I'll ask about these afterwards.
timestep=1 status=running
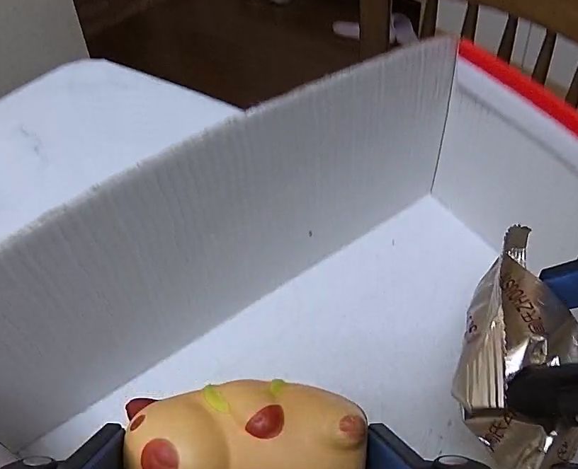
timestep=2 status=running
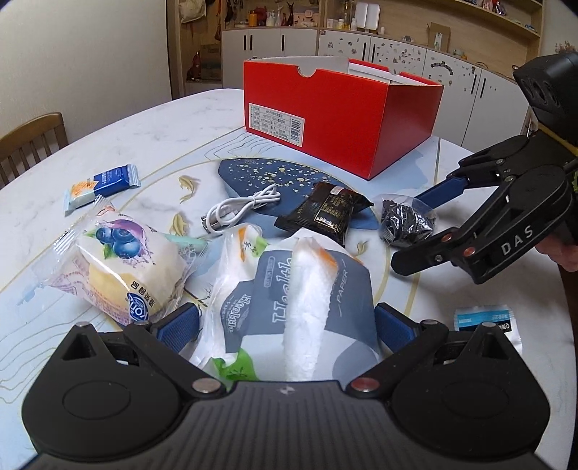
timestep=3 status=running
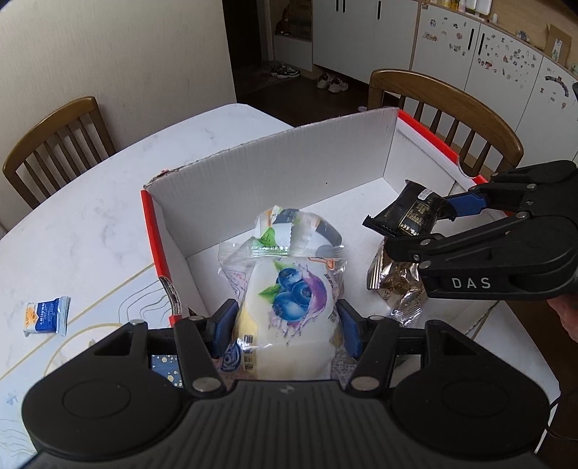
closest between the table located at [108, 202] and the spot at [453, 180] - the spot at [453, 180]
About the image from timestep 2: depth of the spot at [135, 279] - 12.0 cm
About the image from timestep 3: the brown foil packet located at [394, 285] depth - 22.3 cm
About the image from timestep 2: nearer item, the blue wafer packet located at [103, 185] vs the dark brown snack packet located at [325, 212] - the dark brown snack packet
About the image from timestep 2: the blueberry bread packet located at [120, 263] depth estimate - 12.4 cm
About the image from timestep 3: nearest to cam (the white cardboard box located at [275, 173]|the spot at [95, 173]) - the white cardboard box located at [275, 173]
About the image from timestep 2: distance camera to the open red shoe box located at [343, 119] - 26.3 cm
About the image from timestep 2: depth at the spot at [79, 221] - 21.4 cm
